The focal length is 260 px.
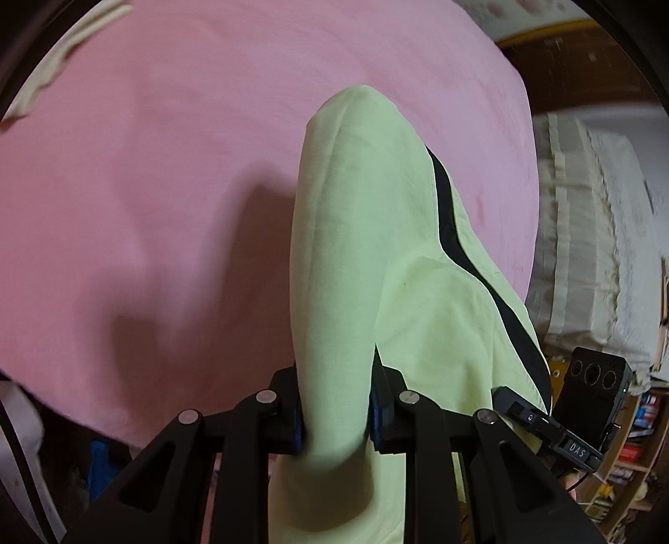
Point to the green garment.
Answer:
[356, 260]

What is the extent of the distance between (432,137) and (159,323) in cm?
49.3

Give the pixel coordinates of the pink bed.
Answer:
(146, 167)

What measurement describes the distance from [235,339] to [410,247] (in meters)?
0.195

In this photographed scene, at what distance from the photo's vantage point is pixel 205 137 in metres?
0.221

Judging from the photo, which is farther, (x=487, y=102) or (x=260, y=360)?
(x=487, y=102)

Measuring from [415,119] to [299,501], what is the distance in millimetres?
496

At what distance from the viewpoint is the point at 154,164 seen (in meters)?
0.199

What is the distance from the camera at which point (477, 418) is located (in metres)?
0.066

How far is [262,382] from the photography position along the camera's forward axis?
10.75 inches

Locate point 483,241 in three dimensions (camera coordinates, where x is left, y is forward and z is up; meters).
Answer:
(-0.315, 0.460, 0.092)

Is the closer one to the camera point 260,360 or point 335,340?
point 335,340

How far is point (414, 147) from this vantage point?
7.54 inches

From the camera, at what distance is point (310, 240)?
9.7 centimetres

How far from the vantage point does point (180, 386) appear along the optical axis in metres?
0.229

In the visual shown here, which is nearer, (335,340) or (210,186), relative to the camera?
(335,340)

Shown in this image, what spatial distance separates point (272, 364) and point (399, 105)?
1.422 feet

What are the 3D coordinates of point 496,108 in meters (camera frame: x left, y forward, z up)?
(-0.510, 0.526, 0.542)

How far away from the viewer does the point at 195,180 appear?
223 millimetres
